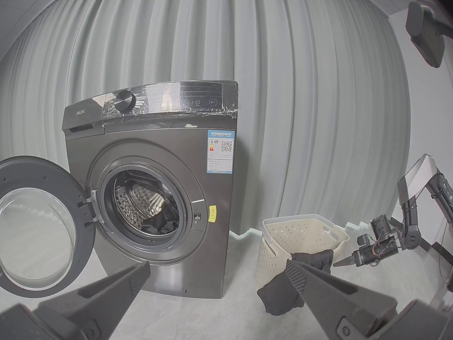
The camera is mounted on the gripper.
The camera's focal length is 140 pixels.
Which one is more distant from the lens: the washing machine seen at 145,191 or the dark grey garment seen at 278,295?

the washing machine

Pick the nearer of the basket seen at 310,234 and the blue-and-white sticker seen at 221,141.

the blue-and-white sticker

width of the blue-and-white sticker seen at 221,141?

67 millimeters

